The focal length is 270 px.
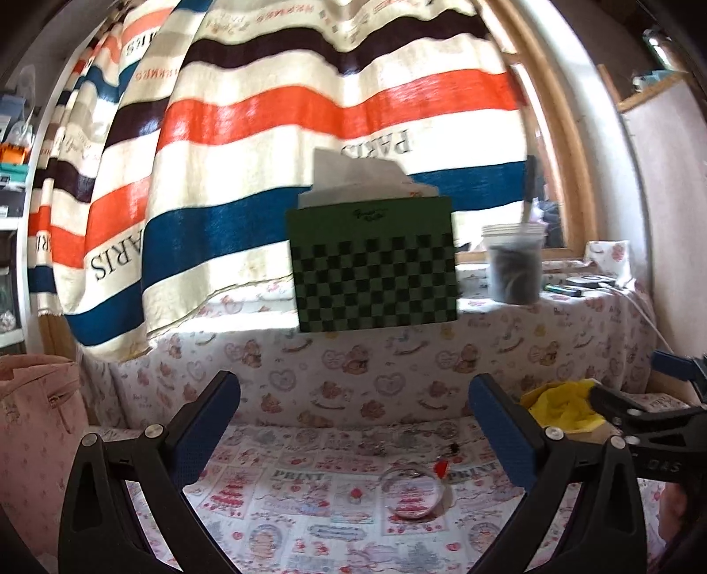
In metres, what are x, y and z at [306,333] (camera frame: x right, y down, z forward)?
(-0.053, 0.045, 0.313)

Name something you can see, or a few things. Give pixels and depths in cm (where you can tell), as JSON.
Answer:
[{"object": "green checkered tissue box", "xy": [374, 272], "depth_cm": 27.2}, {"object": "pink bag", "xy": [35, 441]}, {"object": "clear bangle", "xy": [412, 493]}]

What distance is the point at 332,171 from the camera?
1.004 feet

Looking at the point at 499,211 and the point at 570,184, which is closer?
the point at 499,211

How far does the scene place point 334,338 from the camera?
30.9 centimetres

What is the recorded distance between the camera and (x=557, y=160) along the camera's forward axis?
395 millimetres

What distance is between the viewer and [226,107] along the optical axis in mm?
258

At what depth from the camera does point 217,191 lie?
10.89 inches

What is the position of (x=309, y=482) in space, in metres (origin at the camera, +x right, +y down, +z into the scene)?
(-0.041, 0.185, 0.219)

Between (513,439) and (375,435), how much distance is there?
0.270m

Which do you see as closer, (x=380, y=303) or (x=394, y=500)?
(x=394, y=500)

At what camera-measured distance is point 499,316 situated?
293 millimetres

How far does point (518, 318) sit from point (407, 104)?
1.059 feet

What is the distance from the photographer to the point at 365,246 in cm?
26.7

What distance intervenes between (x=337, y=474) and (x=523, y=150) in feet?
1.463

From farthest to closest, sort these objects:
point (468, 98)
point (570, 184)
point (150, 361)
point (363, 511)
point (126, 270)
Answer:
1. point (570, 184)
2. point (150, 361)
3. point (126, 270)
4. point (468, 98)
5. point (363, 511)

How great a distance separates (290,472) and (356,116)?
49.8 centimetres

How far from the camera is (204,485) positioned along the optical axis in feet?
0.669
